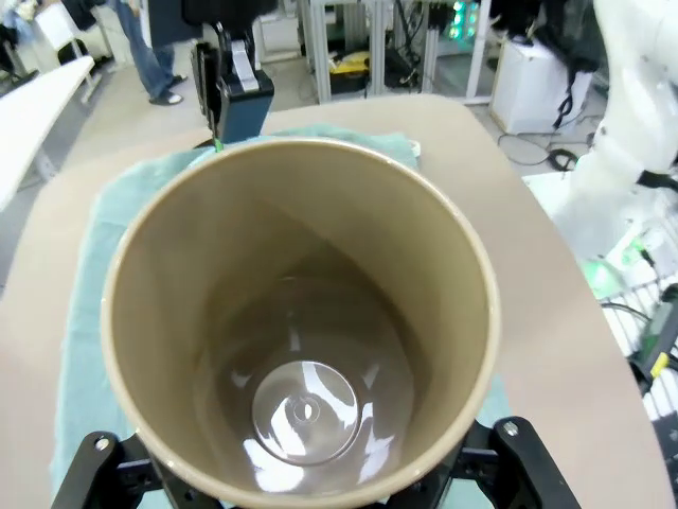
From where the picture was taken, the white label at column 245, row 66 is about 8 inches away.
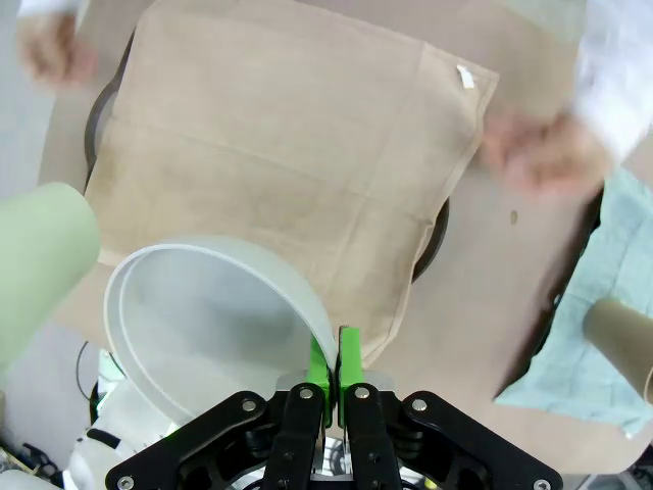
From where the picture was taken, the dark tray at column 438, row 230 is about 14 inches away.
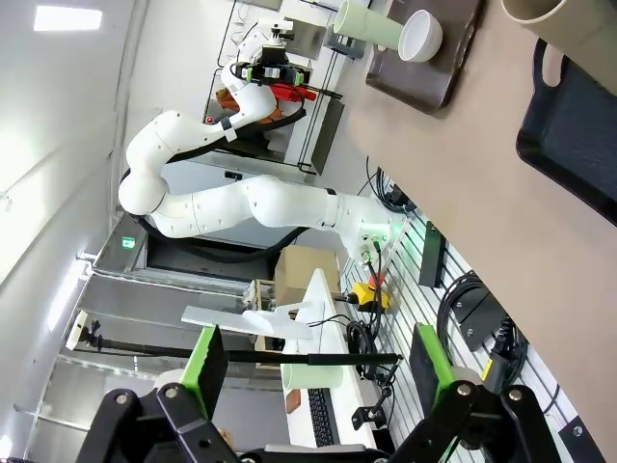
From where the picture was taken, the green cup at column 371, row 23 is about 26 inches away.
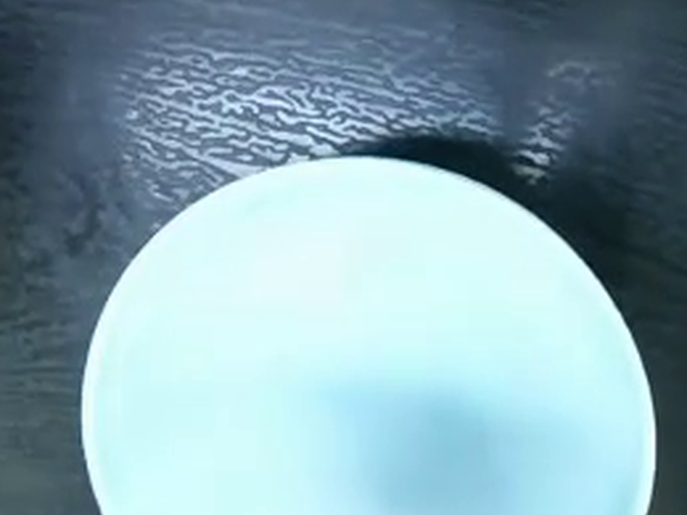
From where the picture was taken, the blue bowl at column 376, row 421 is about 7 inches away.
